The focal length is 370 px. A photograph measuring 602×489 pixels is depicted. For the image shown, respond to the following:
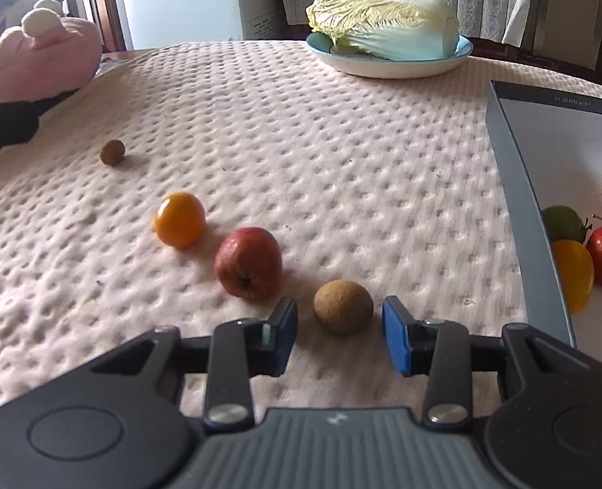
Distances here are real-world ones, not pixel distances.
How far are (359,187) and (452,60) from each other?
0.215 metres

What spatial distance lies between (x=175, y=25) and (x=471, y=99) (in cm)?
195.2

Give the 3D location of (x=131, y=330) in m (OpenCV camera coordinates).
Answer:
(-0.091, 0.046, 0.182)

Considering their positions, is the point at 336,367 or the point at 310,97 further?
the point at 310,97

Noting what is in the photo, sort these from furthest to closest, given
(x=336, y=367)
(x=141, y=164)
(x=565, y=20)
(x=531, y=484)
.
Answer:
1. (x=565, y=20)
2. (x=141, y=164)
3. (x=336, y=367)
4. (x=531, y=484)

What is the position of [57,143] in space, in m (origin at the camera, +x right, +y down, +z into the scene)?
(-0.289, -0.109, 0.361)

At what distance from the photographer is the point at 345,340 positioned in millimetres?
167

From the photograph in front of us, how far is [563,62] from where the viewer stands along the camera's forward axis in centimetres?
150.3

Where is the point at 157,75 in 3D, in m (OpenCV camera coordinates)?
(-0.211, -0.235, 0.470)

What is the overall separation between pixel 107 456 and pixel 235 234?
0.467 ft

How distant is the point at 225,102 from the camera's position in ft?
1.228

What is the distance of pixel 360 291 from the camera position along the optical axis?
162 millimetres

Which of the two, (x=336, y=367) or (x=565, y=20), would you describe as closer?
(x=336, y=367)

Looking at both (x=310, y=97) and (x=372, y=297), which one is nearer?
(x=372, y=297)

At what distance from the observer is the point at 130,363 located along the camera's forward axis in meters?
0.077

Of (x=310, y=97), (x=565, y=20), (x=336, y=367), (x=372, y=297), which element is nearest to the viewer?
(x=336, y=367)

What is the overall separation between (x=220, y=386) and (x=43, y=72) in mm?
547

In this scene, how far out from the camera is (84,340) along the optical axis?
0.581 ft

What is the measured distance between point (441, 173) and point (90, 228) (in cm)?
25.8

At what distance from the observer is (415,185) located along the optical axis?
0.240 m

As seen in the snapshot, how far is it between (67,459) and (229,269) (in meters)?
0.135

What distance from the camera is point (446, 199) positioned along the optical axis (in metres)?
0.228

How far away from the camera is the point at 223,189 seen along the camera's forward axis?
10.24 inches
